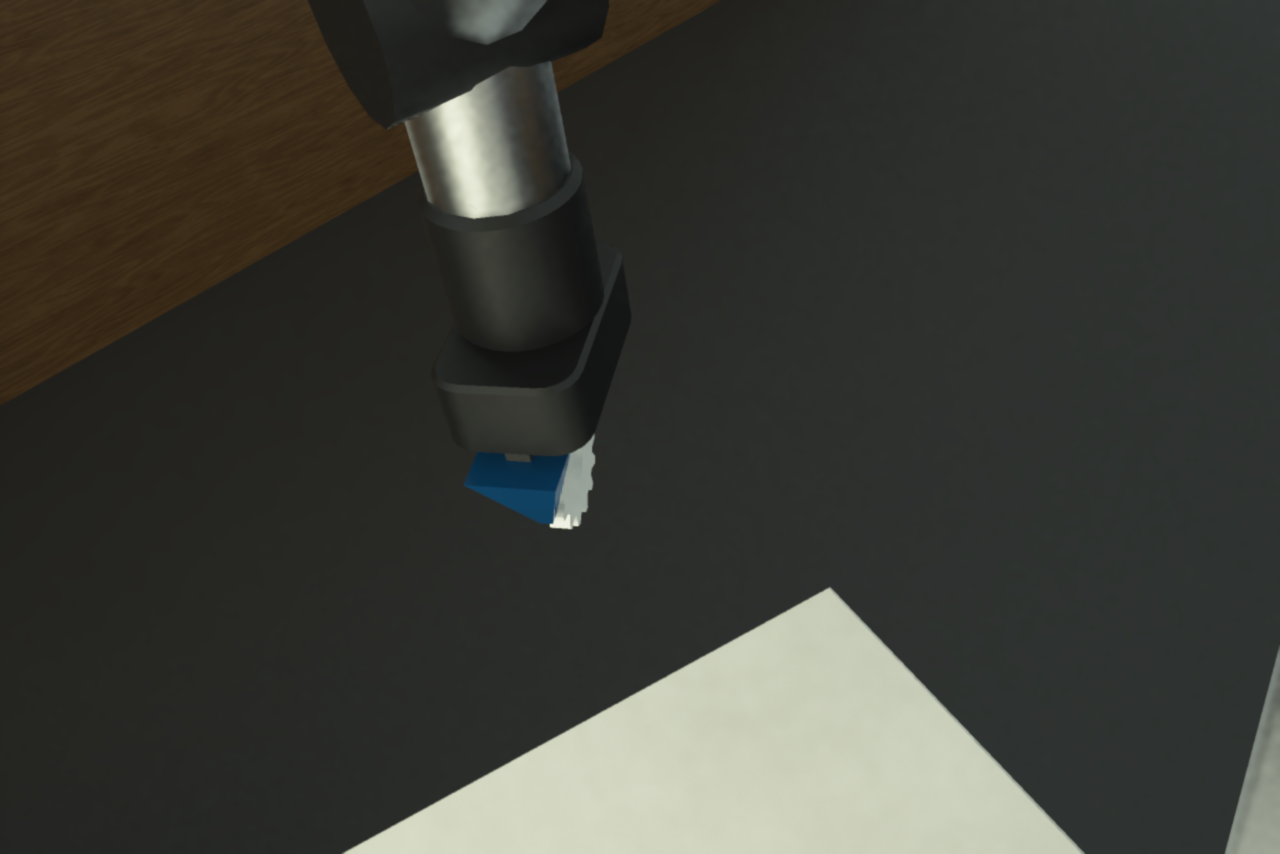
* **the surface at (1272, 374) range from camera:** 5.9 feet
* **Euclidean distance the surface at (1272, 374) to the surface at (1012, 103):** 3.8 feet
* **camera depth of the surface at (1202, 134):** 7.9 feet
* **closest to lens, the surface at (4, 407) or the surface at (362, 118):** the surface at (4, 407)
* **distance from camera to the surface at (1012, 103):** 8.8 feet
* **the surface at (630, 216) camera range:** 8.6 feet
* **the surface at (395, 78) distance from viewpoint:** 1.0 feet
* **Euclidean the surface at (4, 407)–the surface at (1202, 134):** 9.1 feet
